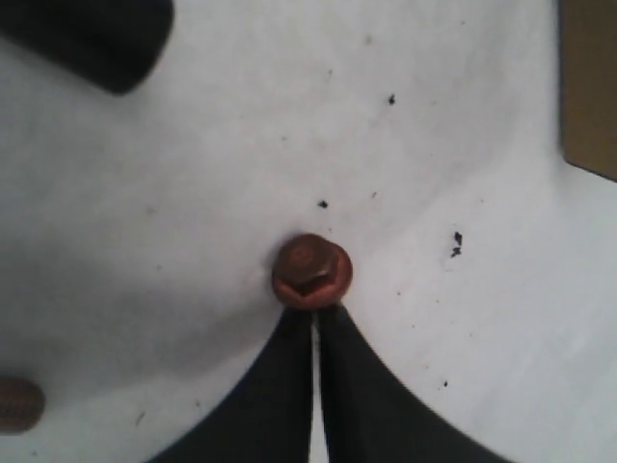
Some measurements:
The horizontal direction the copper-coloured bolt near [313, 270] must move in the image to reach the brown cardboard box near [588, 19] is right.
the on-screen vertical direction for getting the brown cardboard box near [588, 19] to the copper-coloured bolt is down
